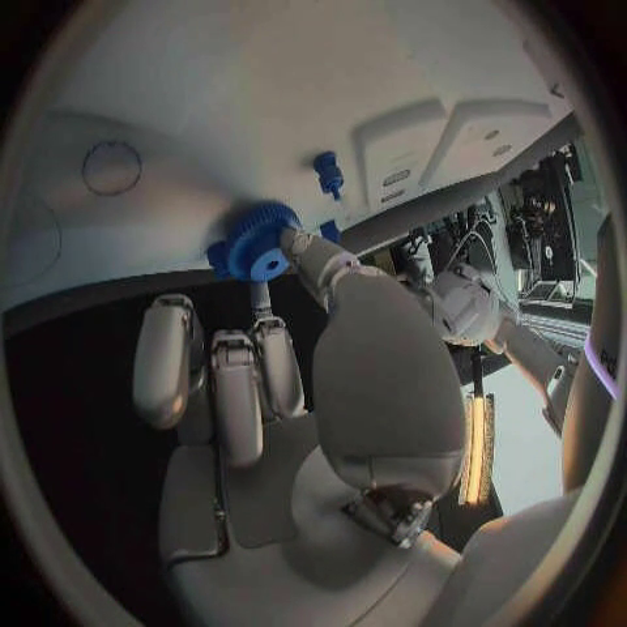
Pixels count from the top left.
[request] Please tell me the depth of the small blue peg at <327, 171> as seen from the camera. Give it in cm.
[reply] 8.7 centimetres or so.
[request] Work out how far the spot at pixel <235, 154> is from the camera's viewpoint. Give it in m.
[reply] Looks like 0.061 metres.
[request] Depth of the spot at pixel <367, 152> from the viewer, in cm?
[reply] Roughly 8.0 centimetres.
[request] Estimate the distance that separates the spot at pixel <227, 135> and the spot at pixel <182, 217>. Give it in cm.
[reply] Around 4.9 centimetres.
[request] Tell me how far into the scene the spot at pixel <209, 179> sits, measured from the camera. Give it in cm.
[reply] I'd say 6.6 centimetres.
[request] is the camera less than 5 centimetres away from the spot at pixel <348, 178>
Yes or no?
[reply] no
